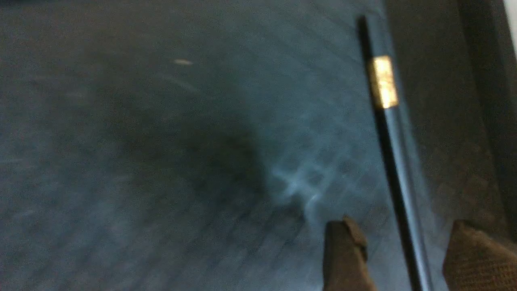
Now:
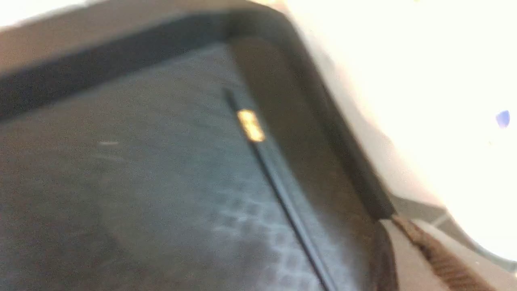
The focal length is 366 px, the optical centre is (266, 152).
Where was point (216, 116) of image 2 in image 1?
[336, 56]
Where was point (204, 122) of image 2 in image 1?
[317, 62]
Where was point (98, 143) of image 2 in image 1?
[167, 57]
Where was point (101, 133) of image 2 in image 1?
[173, 44]
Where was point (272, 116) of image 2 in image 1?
[415, 75]
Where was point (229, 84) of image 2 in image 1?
[366, 12]
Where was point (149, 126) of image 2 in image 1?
[240, 49]
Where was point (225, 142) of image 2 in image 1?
[339, 97]
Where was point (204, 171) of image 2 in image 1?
[301, 133]
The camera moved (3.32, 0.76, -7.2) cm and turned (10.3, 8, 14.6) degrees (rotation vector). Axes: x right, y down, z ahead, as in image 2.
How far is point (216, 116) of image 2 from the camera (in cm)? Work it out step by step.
Match in image 1: (336, 56)
Lens distortion: small
Without the rotation = (336, 56) rotated by (-10.3, -8, -14.6) degrees = (266, 117)
Parallax in x = 266 - 216 = 50 px
Pixels from centre = 266 - 266 = 0 px
Depth = (focal length · move right - pixels from centre · move ahead) / parallax = (366 · 3.32 - 0 · (-7.2)) / 50 = (1215.12 - 0) / 50 = 1215.12 / 50 = 24.3 cm
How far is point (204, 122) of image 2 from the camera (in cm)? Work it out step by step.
Match in image 1: (317, 62)
Lens distortion: small
Without the rotation = (317, 62) rotated by (-10.3, -8, -14.6) degrees = (250, 126)
Parallax in x = 250 - 204 = 46 px
Pixels from centre = 250 - 266 = -16 px
Depth = (focal length · move right - pixels from centre · move ahead) / parallax = (366 · 3.32 - (-16) · (-7.2)) / 46 = (1215.12 - 115.2) / 46 = 1099.92 / 46 = 23.9 cm
